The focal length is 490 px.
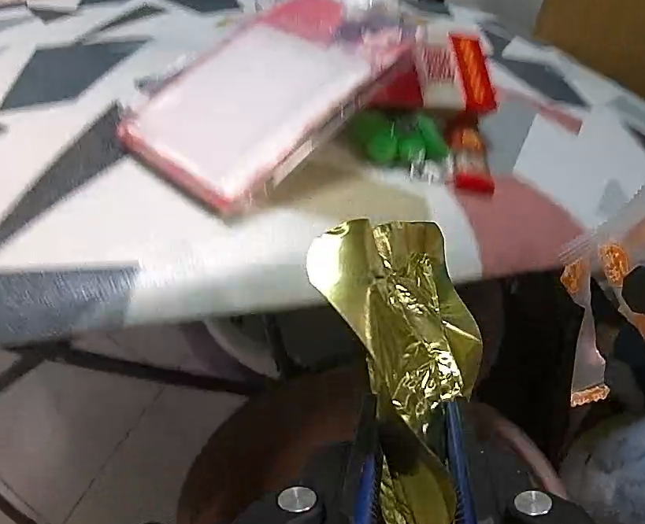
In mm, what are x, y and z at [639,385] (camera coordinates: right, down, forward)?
(537, 213, 682)

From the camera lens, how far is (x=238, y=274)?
189 millimetres

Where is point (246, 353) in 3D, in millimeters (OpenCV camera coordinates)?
(-79, 92, 488)

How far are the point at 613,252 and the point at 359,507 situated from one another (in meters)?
0.156

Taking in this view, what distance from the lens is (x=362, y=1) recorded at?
279mm

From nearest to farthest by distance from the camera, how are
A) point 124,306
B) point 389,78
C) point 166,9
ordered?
point 124,306
point 389,78
point 166,9

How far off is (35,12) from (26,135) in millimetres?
354

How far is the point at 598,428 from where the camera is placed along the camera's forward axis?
1.653 ft

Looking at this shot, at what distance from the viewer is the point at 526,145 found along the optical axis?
309 mm

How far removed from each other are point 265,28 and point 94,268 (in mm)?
171

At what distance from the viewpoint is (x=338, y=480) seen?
87 mm

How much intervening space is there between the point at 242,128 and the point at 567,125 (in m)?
0.280

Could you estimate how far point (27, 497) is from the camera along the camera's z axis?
20.33 inches

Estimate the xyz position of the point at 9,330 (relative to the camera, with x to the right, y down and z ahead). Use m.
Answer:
(-0.122, 0.024, 0.157)

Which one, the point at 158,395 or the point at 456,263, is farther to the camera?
the point at 158,395

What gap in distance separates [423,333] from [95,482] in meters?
0.621

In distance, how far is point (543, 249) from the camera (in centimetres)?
23.4

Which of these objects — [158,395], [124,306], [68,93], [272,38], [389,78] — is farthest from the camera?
[158,395]

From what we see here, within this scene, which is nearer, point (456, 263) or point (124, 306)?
point (124, 306)

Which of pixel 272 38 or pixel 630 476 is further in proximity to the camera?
pixel 630 476

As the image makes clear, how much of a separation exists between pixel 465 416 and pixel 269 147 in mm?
150

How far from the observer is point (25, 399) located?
2.057 feet

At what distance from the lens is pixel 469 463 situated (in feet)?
0.283
